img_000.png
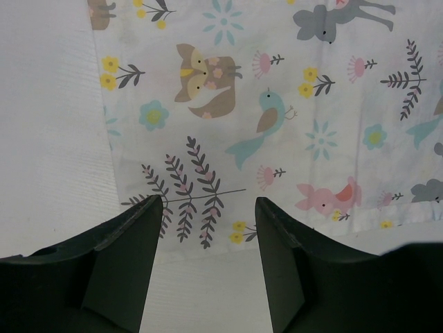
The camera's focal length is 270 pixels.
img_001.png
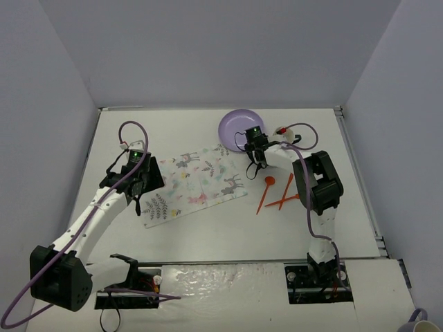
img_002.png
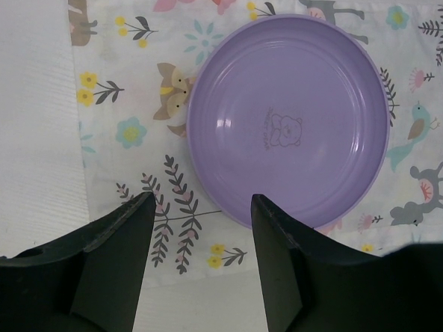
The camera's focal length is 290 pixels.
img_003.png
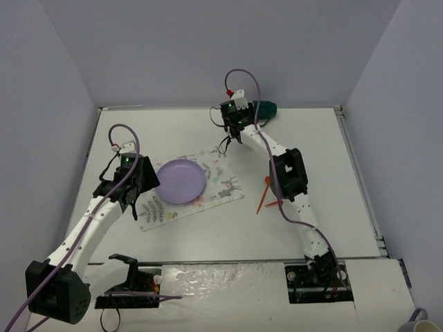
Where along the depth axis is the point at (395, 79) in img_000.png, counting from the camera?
Around 269 millimetres.

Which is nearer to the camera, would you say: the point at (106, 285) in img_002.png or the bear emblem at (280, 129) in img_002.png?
The point at (106, 285) in img_002.png.

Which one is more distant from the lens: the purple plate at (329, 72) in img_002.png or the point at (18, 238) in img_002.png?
The purple plate at (329, 72) in img_002.png.

